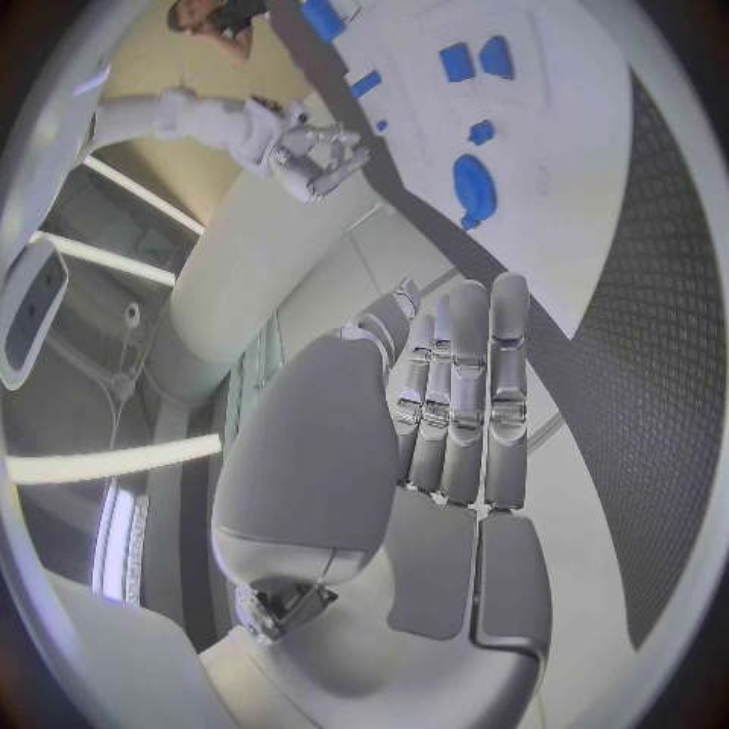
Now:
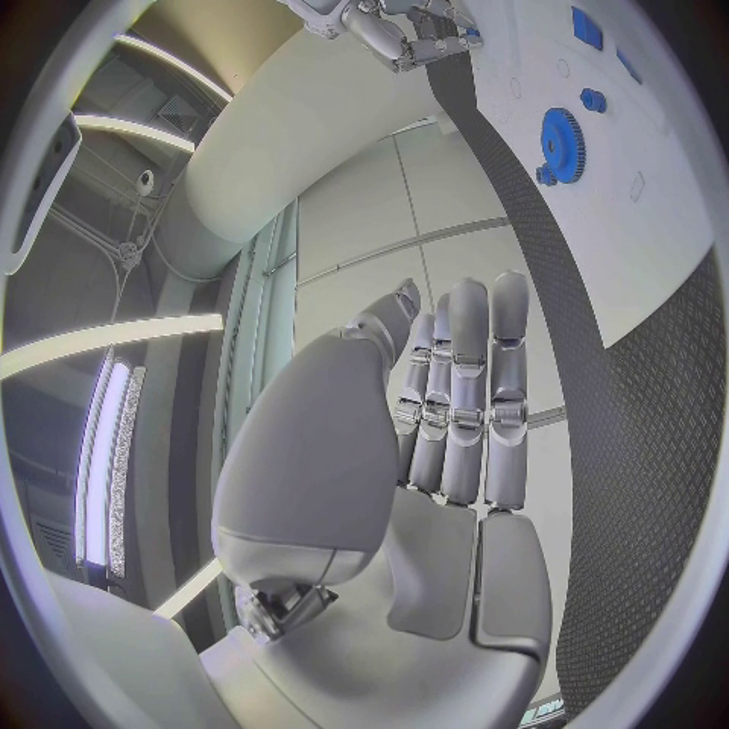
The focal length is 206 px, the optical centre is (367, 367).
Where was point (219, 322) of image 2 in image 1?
[217, 443]
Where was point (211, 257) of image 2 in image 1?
[202, 381]
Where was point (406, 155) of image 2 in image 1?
[364, 244]
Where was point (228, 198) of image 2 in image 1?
[211, 322]
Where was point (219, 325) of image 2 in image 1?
[217, 446]
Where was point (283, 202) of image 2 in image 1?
[262, 318]
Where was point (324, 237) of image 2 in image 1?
[305, 342]
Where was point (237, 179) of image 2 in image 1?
[218, 304]
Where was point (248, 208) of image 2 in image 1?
[231, 330]
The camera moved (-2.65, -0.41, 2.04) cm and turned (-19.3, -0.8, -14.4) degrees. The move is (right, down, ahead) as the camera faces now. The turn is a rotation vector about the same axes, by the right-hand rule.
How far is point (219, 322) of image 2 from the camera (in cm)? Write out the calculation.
Match in image 1: (217, 443)
Lens distortion: too large to triangulate
Depth by eye ≈ 143.9 cm
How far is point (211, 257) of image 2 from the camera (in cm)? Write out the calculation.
Match in image 1: (202, 381)
Lens distortion: too large to triangulate
Depth by eye ≈ 155.0 cm
